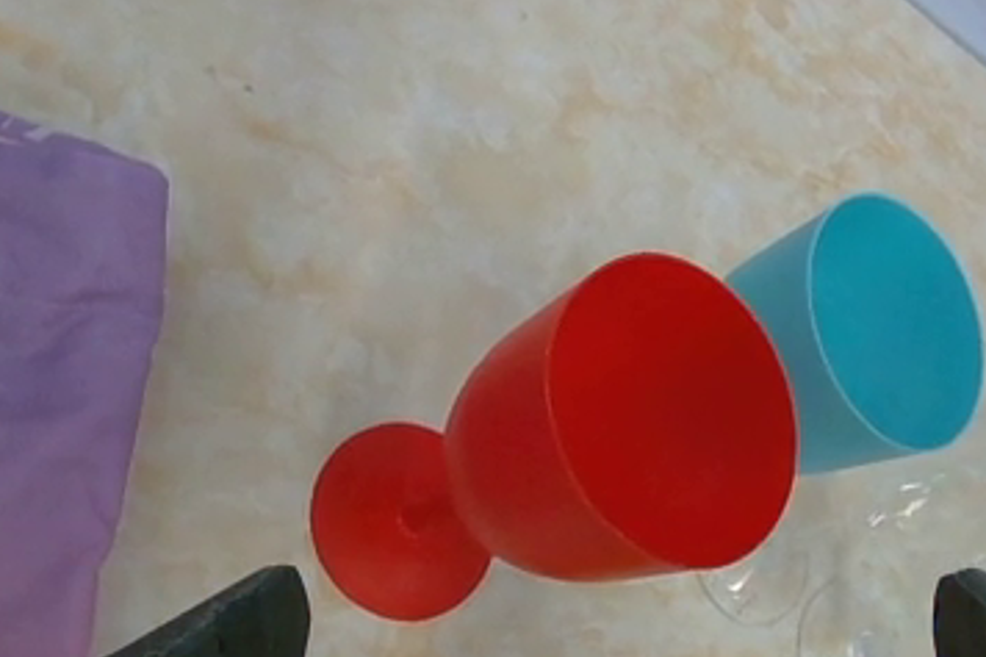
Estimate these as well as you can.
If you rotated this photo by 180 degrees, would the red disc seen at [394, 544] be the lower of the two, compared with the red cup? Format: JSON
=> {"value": "no"}
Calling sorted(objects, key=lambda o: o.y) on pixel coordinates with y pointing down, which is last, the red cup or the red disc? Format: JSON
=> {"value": "the red disc"}
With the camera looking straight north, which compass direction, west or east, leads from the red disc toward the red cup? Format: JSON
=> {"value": "east"}
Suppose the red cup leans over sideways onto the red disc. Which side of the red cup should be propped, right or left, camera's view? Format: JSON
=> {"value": "left"}
